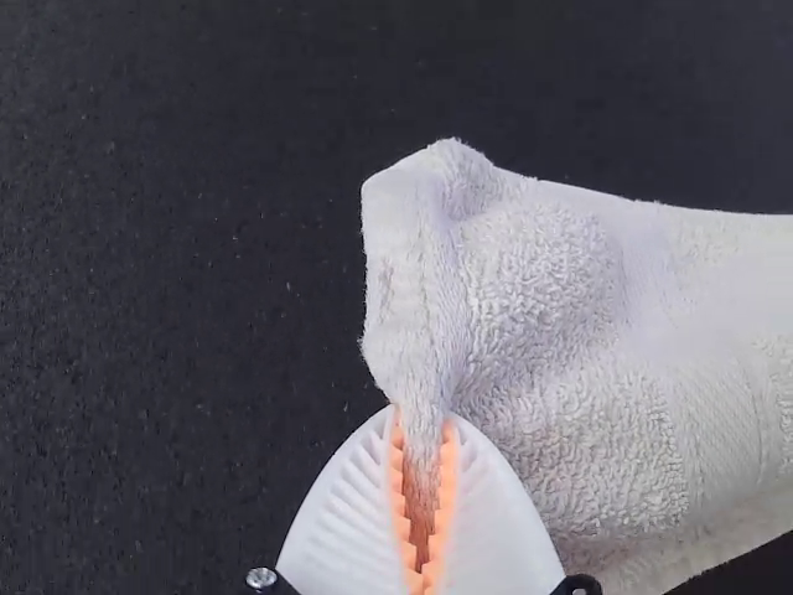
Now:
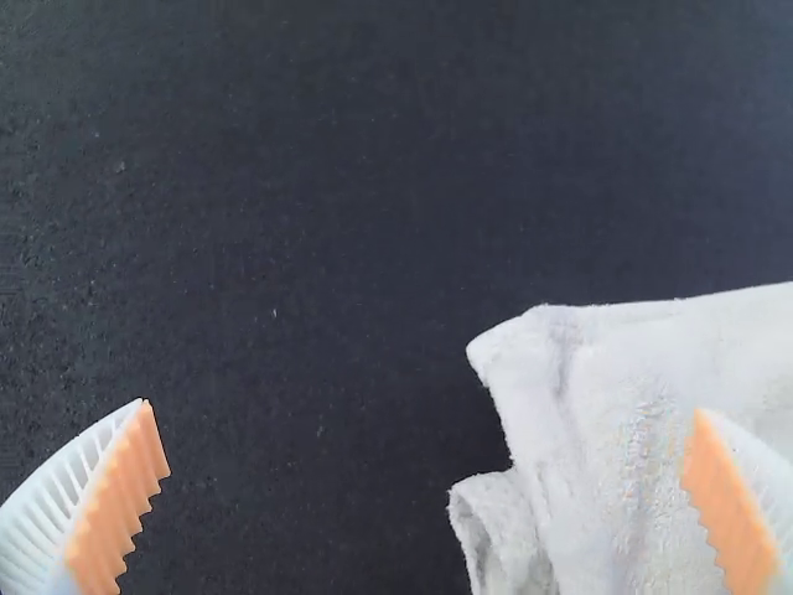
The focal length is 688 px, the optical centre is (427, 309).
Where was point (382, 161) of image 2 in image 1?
[397, 108]
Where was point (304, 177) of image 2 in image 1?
[313, 132]
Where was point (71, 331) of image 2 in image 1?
[73, 323]
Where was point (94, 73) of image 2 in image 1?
[82, 43]
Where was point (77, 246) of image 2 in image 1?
[74, 230]
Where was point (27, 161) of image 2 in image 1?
[17, 145]
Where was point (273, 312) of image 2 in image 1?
[286, 284]
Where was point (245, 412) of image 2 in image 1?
[263, 396]
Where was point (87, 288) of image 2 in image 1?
[87, 274]
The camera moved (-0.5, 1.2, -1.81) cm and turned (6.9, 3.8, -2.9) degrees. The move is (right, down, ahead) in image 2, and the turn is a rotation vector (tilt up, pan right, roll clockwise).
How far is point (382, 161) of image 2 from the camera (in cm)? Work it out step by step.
Same point in image 1: (397, 108)
Lens distortion: too large to triangulate
Depth by eye ≈ 23.0 cm
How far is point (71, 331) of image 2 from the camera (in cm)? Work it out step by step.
Same point in image 1: (73, 323)
Lens distortion: too large to triangulate
Depth by eye ≈ 18.2 cm
